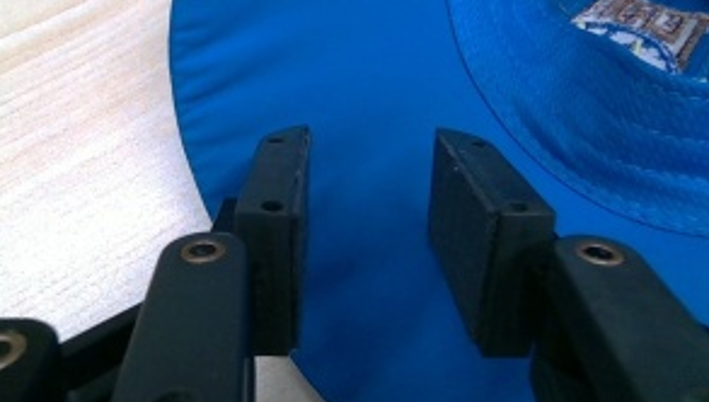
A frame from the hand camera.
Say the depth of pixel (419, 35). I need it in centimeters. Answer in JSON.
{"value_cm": 13.5}
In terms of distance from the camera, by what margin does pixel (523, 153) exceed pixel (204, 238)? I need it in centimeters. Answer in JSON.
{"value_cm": 5.1}
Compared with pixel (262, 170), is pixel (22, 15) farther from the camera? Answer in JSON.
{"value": true}
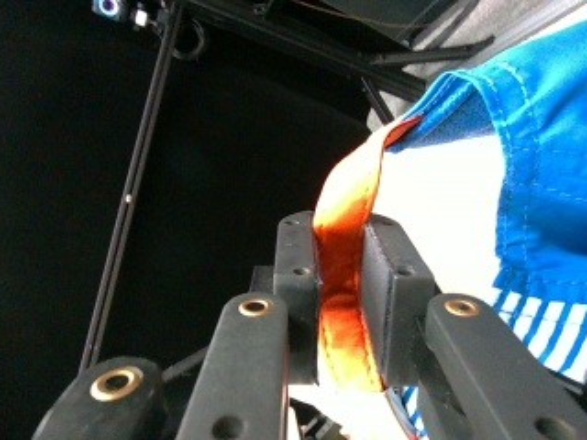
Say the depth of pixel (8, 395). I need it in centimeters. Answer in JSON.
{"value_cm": 106.8}
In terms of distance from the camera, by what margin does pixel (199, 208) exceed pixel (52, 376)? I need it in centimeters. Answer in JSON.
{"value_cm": 24.2}
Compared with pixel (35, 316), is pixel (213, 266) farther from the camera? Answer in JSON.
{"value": true}
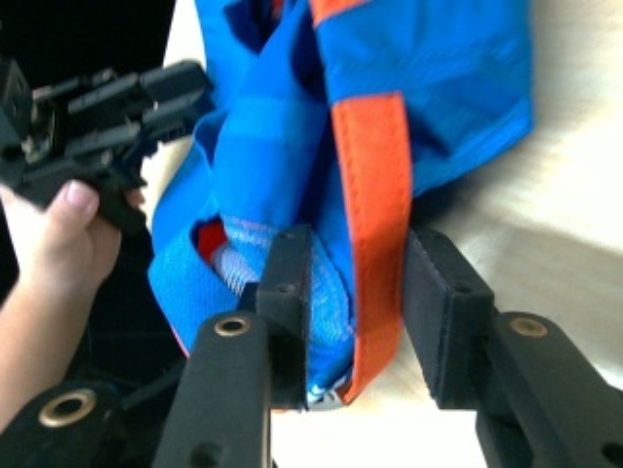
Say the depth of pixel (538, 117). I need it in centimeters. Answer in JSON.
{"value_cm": 10.5}
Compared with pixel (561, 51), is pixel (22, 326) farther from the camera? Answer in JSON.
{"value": true}
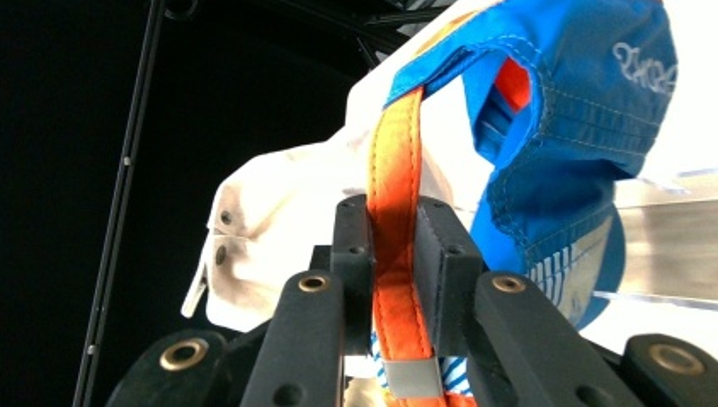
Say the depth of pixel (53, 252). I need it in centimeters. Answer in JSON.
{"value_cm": 102.9}
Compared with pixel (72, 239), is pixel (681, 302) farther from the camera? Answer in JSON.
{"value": false}
